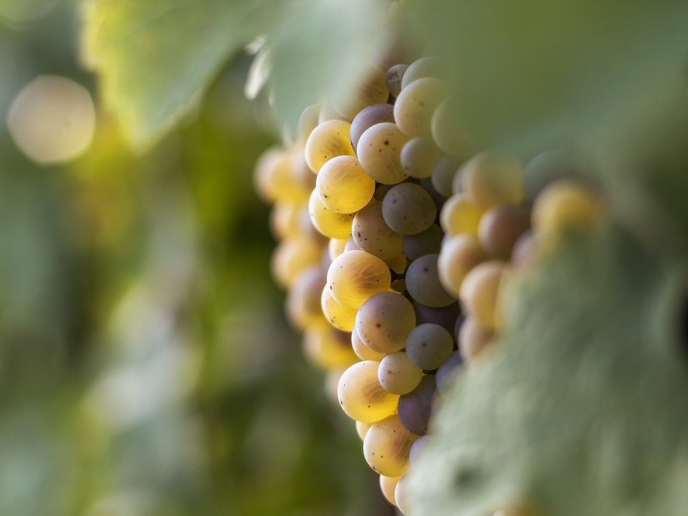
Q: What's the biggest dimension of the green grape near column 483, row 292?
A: 1.3 cm.
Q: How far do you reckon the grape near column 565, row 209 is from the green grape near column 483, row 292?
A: 2.5 cm.
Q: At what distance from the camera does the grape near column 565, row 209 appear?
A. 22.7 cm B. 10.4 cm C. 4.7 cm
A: A
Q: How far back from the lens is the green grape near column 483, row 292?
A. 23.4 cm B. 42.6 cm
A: A
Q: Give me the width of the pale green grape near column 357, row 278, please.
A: 1.4 cm.
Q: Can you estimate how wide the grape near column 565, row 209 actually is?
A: 1.4 cm.
